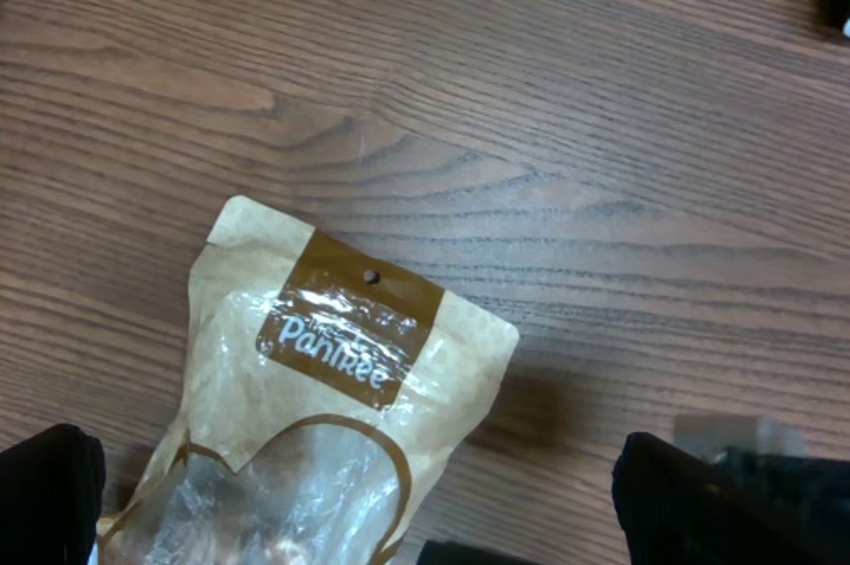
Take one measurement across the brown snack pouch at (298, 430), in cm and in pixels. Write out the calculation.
True span ≈ 12.8 cm
Edge pixels: (185, 385), (433, 484)
Span in the image = √((433 − 185)² + (484 − 385)²) = 267 px
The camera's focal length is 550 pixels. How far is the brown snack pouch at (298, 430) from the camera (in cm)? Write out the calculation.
Distance from the camera = focal length × true span / span in the image = 550 × 12.8 / 267 = 26.4 cm
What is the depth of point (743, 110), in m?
0.265
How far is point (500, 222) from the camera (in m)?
0.267
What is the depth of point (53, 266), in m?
0.268
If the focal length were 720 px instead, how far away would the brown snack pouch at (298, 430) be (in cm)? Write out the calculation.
Distance from the camera = focal length × true span / span in the image = 720 × 12.8 / 267 = 34.5 cm
